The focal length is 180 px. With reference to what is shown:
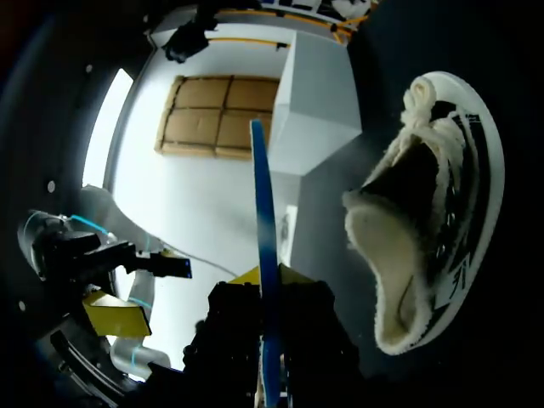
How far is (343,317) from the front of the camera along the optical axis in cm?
25.2

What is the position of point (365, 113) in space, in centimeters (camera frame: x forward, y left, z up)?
(26.6, -16.5, 15.8)

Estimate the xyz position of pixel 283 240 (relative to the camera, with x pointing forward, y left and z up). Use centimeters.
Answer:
(146.9, -8.7, -32.7)

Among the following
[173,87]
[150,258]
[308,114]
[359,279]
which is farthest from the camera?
[173,87]

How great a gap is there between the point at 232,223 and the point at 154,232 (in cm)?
77.2

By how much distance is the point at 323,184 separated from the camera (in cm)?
45.2

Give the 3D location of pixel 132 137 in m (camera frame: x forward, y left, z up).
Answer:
(1.362, 1.458, 0.664)

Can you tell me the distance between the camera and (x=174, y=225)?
55.63 inches

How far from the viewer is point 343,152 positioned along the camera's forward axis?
0.349 m

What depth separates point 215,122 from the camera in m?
1.334

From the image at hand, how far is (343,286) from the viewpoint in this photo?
0.282 m

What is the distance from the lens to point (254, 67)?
4.725 feet

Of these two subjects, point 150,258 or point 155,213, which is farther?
point 155,213

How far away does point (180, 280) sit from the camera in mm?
1365

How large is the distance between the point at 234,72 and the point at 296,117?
167.6cm

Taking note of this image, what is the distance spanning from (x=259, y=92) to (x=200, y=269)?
1608mm

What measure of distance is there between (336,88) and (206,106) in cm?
138.6

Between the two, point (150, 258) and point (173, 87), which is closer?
point (150, 258)

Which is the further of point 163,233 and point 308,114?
point 163,233

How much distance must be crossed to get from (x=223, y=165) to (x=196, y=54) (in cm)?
144.1

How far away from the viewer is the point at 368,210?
7.3 cm

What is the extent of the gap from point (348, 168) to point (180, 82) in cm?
180.5

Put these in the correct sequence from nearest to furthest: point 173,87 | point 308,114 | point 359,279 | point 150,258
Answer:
point 150,258, point 359,279, point 308,114, point 173,87
